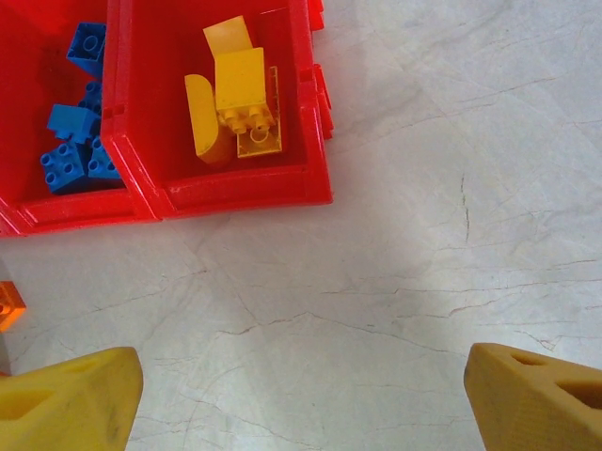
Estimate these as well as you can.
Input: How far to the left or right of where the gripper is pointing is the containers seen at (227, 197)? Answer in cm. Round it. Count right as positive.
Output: -5
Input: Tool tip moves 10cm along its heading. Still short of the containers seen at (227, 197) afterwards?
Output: yes
